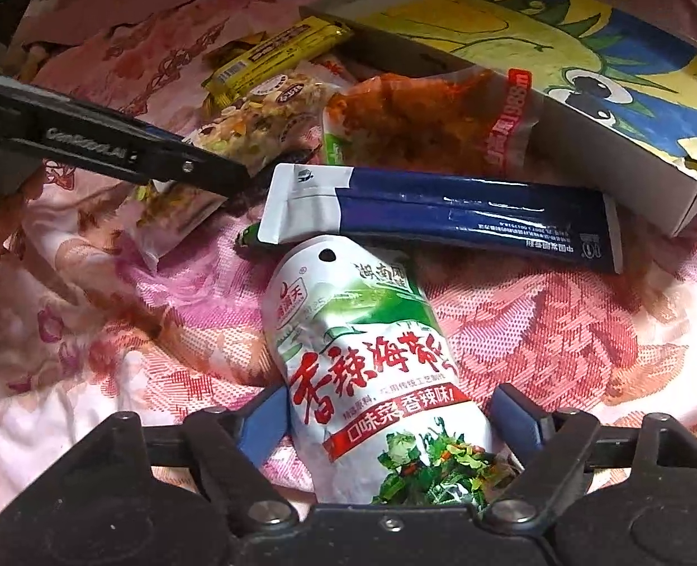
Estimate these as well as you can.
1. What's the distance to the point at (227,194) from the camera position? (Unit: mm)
Depth: 191 mm.
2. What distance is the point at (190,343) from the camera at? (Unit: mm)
Estimated at 180 mm.
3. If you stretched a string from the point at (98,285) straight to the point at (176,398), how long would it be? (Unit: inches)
roughly 3.8 in
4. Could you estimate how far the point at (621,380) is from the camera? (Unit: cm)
About 14.2 cm.
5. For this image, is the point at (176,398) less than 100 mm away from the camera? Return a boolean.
false
